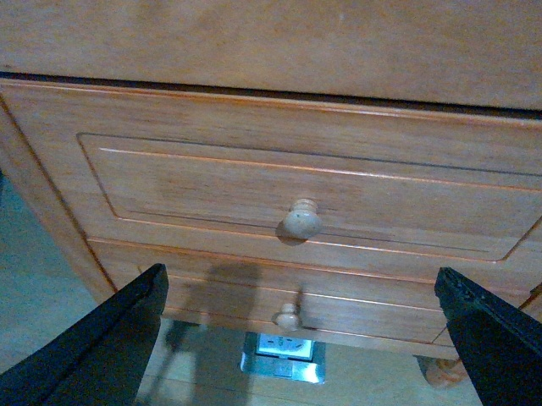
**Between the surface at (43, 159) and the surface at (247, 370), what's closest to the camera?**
the surface at (43, 159)

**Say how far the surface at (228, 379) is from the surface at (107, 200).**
approximately 33.6 centimeters

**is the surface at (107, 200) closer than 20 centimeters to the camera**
no

